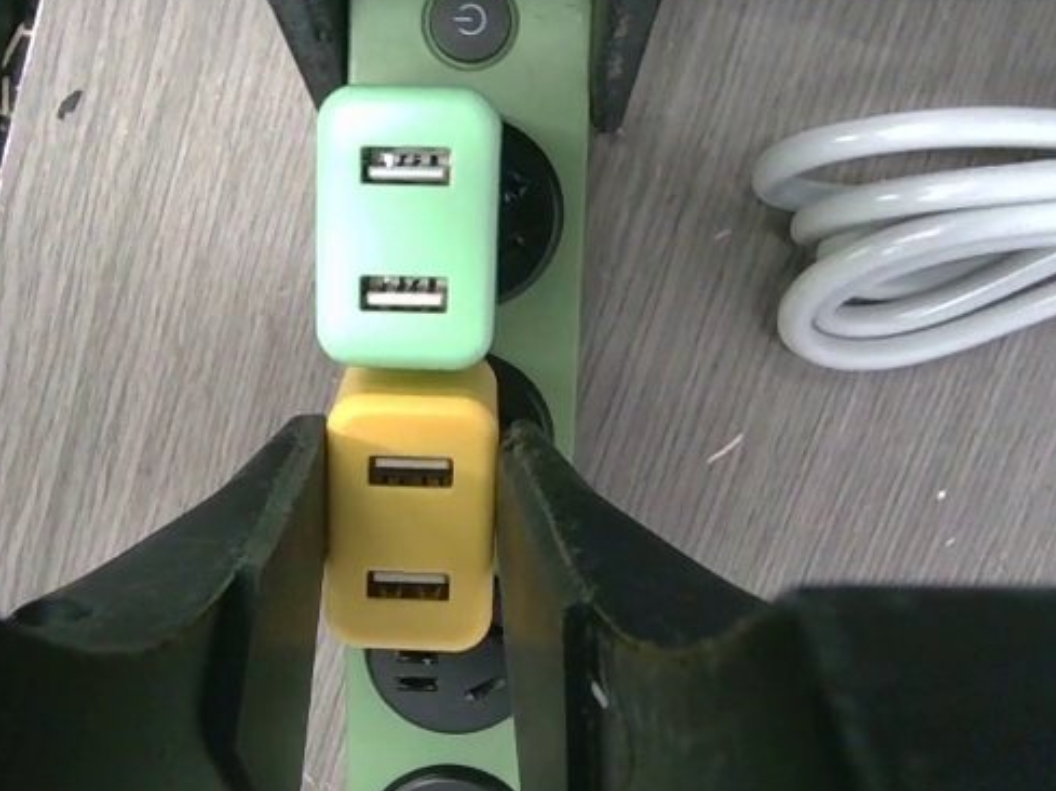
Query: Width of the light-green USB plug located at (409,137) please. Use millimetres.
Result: 25mm.
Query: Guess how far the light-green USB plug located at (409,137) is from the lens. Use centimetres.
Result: 13.0cm.
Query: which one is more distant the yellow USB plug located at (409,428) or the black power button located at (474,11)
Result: The black power button.
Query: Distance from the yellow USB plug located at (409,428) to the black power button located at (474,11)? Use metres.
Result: 0.080m.
